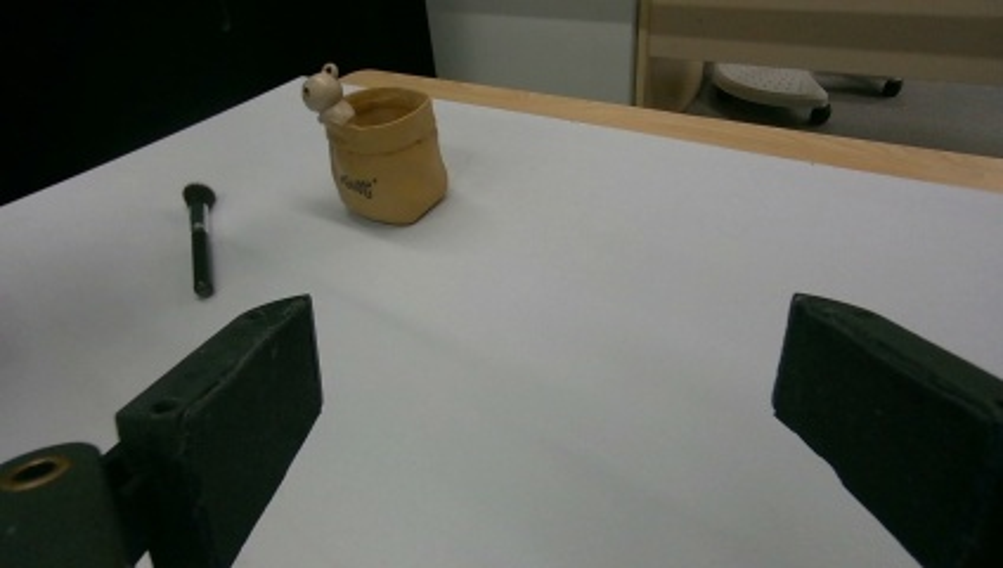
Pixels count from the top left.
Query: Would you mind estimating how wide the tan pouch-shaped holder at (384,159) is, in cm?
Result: about 7.4 cm
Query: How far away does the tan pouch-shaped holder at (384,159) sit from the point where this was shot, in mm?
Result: about 340 mm
